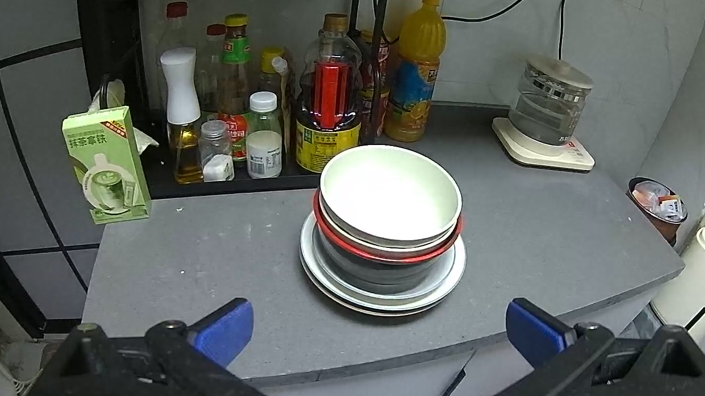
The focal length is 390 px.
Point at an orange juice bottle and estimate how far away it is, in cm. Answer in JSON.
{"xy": [421, 46], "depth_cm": 59.8}
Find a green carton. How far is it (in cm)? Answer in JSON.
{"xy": [100, 140], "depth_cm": 37.3}
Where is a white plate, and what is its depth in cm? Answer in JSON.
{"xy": [360, 299], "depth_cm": 39.6}
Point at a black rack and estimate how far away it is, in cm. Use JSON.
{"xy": [105, 48], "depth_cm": 38.2}
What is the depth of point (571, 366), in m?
0.073
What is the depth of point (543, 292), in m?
0.484
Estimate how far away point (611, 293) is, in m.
0.497
